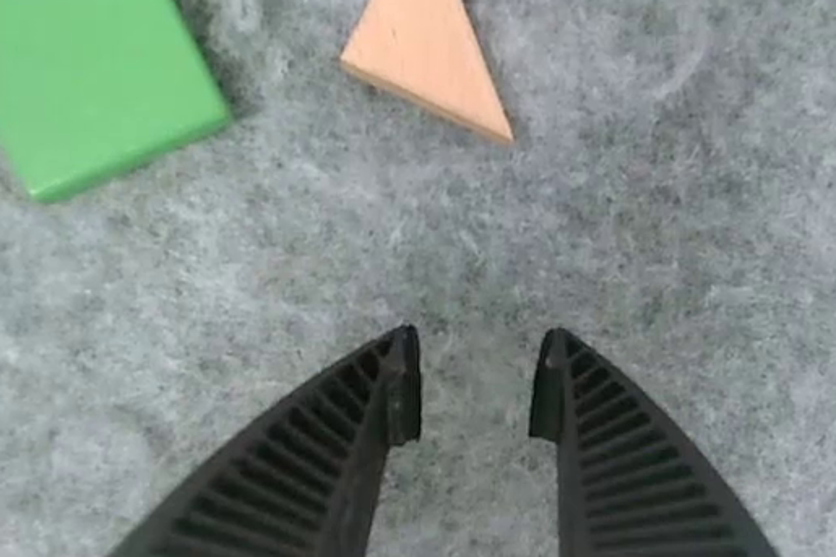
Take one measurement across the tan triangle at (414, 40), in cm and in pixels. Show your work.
Real size ≈ 2.4 cm
Opposite edges: (345, 67), (468, 20)
Size in pixels = sqrt((468 - 345)^2 + (67 - 20)^2) = 132 px
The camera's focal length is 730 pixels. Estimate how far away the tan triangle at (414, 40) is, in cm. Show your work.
Depth = focal length * real size / size in pixels = 730 * 2.4 / 132 = 13.3 cm
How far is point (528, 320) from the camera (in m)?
0.146
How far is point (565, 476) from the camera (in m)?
0.100
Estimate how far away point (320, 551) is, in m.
0.080
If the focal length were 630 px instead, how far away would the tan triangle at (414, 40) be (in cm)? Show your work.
Depth = focal length * real size / size in pixels = 630 * 2.4 / 132 = 11.5 cm
